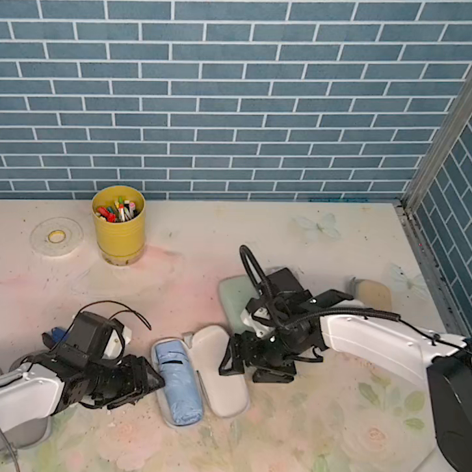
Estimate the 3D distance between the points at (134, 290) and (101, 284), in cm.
8.0
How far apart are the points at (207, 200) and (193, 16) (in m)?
0.475
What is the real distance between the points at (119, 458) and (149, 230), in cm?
52.3
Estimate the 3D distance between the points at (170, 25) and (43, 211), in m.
0.560
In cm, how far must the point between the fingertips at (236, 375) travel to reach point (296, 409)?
13.1
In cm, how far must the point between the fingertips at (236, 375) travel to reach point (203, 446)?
13.7
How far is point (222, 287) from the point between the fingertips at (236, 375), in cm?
20.7
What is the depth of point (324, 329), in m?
0.651
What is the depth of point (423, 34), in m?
0.929
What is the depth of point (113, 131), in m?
1.103
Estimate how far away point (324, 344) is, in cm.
66.1
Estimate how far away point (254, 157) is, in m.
1.166
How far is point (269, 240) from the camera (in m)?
1.168
